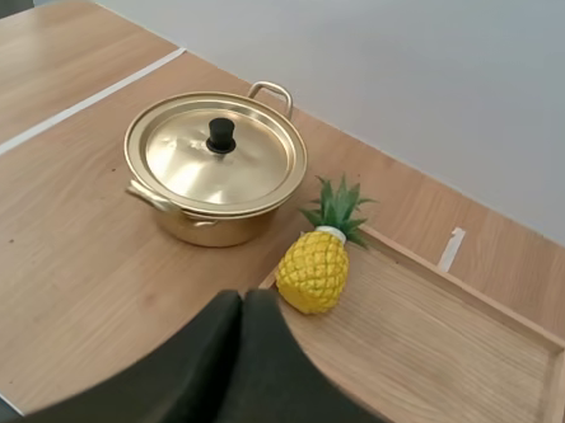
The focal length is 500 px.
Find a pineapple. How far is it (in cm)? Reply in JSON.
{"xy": [312, 275], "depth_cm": 39.4}
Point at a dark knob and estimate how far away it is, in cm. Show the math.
Pixel: (220, 126)
Edges: (220, 118), (220, 153)
Apparent span = 153 - 118 = 35 px
Real span ≈ 3.2 cm
Depth = focal length · real span / apparent span = 500 · 3.2 / 35 = 45.7 cm
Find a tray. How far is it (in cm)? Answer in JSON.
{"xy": [458, 370], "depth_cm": 41.7}
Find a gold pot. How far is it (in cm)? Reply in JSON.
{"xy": [215, 158], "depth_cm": 45.3}
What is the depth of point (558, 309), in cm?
49.6
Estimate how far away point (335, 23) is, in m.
0.561
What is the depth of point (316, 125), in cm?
64.0
